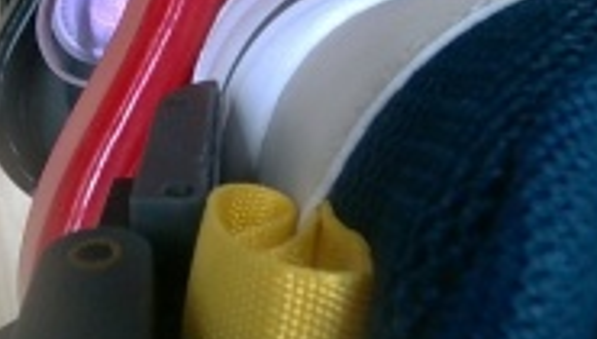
Distance to the spot at [88, 205] exceeds distance to the spot at [372, 279] by how much? Answer in a sentence.
Seen from the camera, the spot at [88, 205] lies further off than the spot at [372, 279] by about 7.0cm.
What's the depth of the spot at [46, 327] in this frame? Tell me briefly.
The camera is separated from the spot at [46, 327] by 6.3cm.
Has the spot at [314, 276] got more than 10cm of space between it and the camera? (Y/N)
N
In this image, which is closer: the spot at [404, 208] or the spot at [169, 8]? Answer in a sentence.
Of the spot at [404, 208] and the spot at [169, 8], the camera is closer to the spot at [404, 208].
How far away does the spot at [330, 327] sit from the point where this was shot? Answer in a sentence.
From the viewpoint of this photo, the spot at [330, 327] is 6.6cm away.
